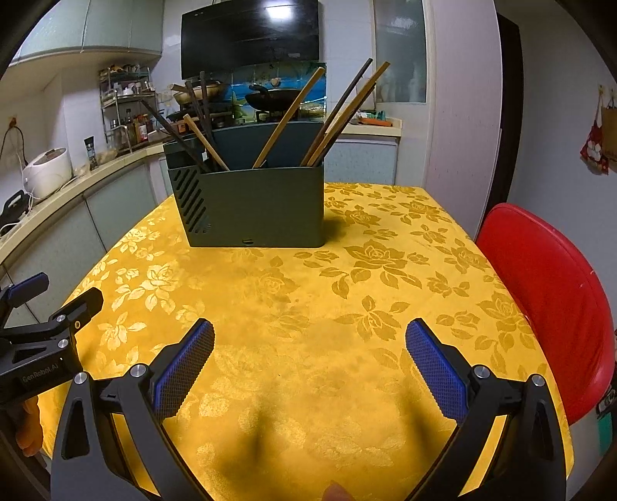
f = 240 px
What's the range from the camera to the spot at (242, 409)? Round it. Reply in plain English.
From where the picture was taken, the spot at (242, 409) is about 15 centimetres away.

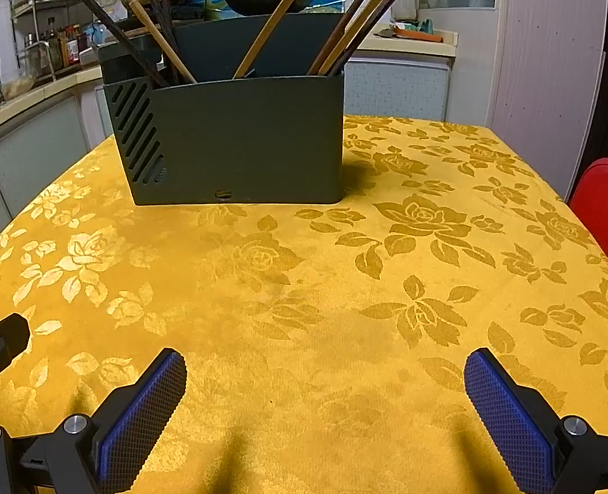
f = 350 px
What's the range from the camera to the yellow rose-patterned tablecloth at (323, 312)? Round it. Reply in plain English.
From where the picture was taken, the yellow rose-patterned tablecloth at (323, 312) is about 21 centimetres away.

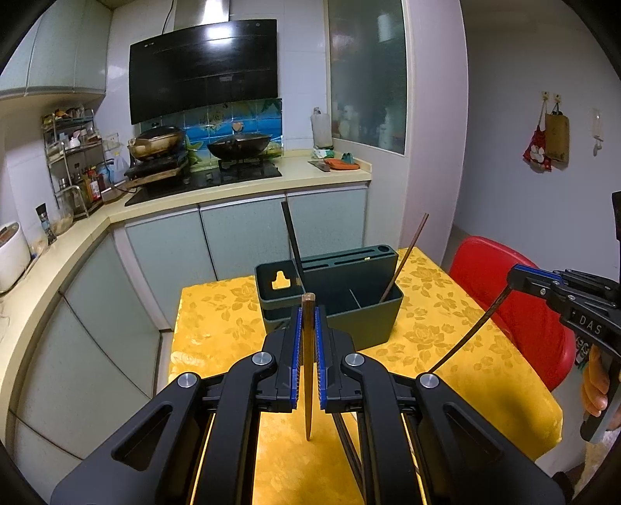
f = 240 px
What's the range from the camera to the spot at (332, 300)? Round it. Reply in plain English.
From where the picture was taken, the spot at (332, 300) is about 36 centimetres away.

